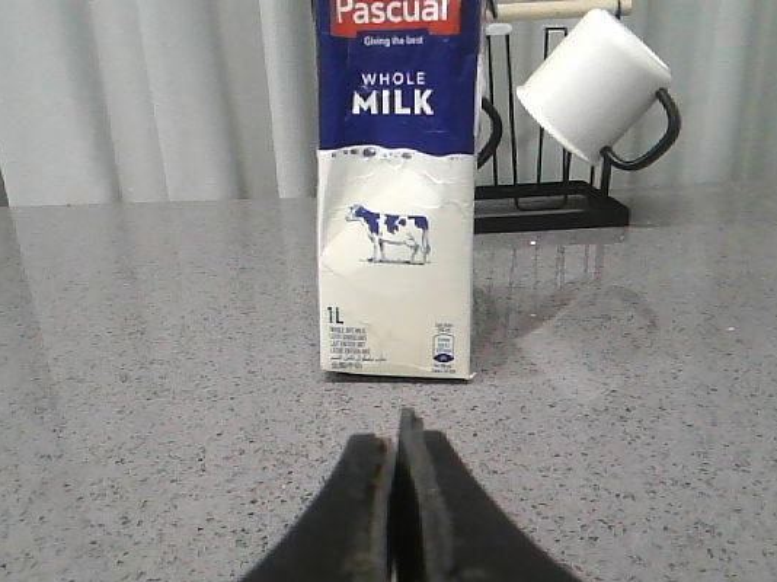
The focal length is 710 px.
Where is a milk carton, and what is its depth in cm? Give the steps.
Position in the image: (396, 160)
Edge pixels: (319, 189), (473, 189)
Size in the image = 473 − 319 = 154 px
True size ≈ 6.9 cm
Depth = focal length × true size ÷ size in the image = 710 × 6.9 ÷ 154 = 31.8 cm
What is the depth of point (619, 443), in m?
0.294
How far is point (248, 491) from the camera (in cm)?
27.5
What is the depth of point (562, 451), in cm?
29.1
